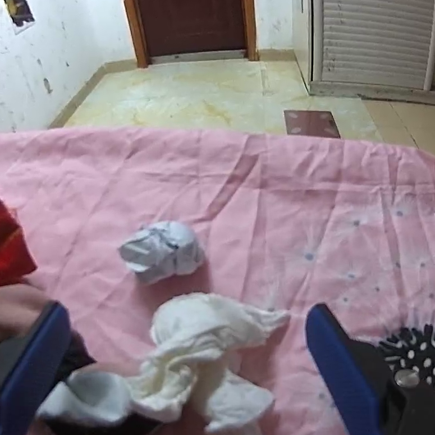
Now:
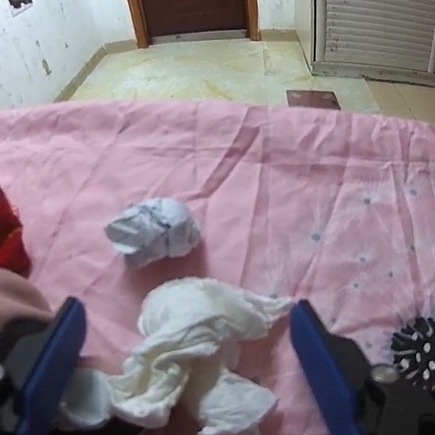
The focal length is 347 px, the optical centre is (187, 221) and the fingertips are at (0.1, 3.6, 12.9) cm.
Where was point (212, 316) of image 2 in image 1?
[217, 326]
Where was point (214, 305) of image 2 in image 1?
[219, 316]
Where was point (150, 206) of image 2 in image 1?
[160, 229]
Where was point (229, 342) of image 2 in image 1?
[232, 348]
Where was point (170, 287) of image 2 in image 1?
[178, 301]
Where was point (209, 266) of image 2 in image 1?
[212, 283]
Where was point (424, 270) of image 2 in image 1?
[408, 284]
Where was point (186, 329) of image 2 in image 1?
[195, 337]
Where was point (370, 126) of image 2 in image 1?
[361, 153]
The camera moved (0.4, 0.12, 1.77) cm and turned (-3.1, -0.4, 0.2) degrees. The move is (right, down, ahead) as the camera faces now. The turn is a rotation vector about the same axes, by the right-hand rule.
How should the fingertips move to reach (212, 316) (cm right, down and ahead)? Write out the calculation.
Match in image 1: (217, 326)
Lens distortion: too large to triangulate
Depth by eye ≈ 11.0 cm
Right of the camera = (x − centre x) × depth ÷ focal length = (212 − 187) × 11.0 ÷ 347 = 0.8 cm
Down from the camera = (y − centre y) × depth ÷ focal length = (316 − 221) × 11.0 ÷ 347 = 3.0 cm
Offset = (right, down, depth) − fingertips = (0.8, 3.0, 11.0) − (0.1, 3.6, 12.9) = (0.7, -0.6, -1.9) cm
Between the fingers? maybe
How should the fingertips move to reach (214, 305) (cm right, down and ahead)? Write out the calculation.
Match in image 1: (219, 316)
Lens distortion: small
Without the rotation = (219, 316) rotated by (3.1, 0.4, -0.2) degrees = (221, 296)
Disparity in y = 296 − 305 = -9 px, too small to triangulate
Depth by eye ≈ 11.6 cm
Right of the camera = (x − centre x) × depth ÷ focal length = (214 − 187) × 11.6 ÷ 347 = 0.9 cm
Down from the camera = (y − centre y) × depth ÷ focal length = (305 − 221) × 11.6 ÷ 347 = 2.8 cm
Offset = (right, down, depth) − fingertips = (0.9, 2.8, 11.6) − (0.1, 3.6, 12.9) = (0.8, -0.8, -1.3) cm
Between the fingers? maybe
